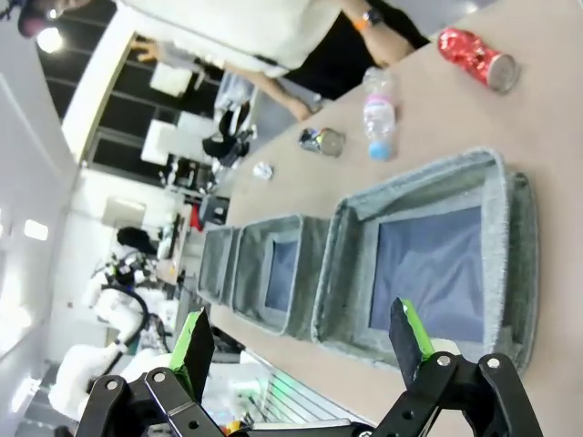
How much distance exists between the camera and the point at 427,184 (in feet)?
1.18

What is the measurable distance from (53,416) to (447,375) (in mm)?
4890

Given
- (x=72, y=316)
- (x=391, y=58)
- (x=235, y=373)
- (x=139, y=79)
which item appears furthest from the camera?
(x=139, y=79)

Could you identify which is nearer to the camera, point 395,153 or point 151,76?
point 395,153

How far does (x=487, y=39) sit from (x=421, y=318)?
1.303 ft

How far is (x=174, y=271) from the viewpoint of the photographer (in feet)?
7.74

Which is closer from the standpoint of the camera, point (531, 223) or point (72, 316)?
point (531, 223)

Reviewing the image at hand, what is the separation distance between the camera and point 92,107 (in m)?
4.67

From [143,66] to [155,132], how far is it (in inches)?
81.37

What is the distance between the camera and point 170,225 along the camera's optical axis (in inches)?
106.33

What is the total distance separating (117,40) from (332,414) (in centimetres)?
636.4

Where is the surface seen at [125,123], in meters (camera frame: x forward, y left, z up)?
(5.200, 2.890, 1.849)

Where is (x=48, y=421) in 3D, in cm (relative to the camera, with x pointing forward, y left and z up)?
(290.1, 307.2, -247.3)

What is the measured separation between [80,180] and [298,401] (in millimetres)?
5647

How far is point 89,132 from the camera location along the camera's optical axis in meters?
4.78

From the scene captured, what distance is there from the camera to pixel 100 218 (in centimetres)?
512.3

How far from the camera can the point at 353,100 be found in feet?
2.11

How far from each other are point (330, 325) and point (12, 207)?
3.77 meters

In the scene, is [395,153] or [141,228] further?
[141,228]

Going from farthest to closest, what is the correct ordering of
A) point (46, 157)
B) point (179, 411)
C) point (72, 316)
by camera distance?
point (72, 316) → point (46, 157) → point (179, 411)

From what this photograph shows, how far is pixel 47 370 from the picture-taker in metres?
4.06

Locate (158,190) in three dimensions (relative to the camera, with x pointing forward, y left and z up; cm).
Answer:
(554.3, 230.4, 65.6)

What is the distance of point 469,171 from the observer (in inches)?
12.21
